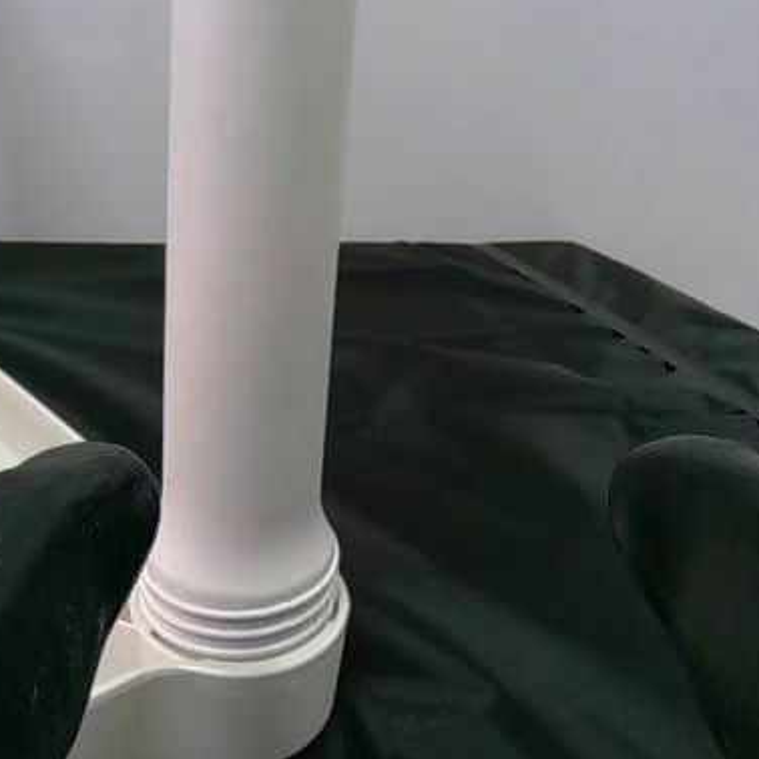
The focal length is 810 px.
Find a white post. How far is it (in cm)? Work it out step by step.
Position in the image: (239, 575)
Endpoints: (167, 287), (331, 296)
Size in pixels = √((331 − 167)² + (296 − 287)²) = 164 px
Actual size ≈ 3.6 cm
Depth = focal length × actual size ÷ size in pixels = 810 × 3.6 ÷ 164 = 17.8 cm
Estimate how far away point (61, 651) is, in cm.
7.5
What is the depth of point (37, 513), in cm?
7.3
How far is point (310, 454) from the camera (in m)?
0.182
